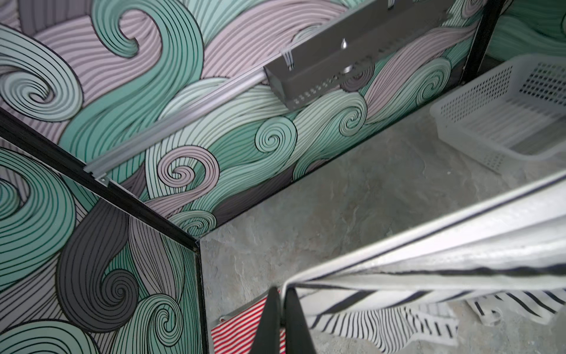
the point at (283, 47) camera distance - 48.9 centimeters
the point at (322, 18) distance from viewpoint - 48.2 centimeters
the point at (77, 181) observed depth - 46.6 centimeters
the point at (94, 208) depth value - 47.5 centimeters
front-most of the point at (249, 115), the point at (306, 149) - The point at (249, 115)
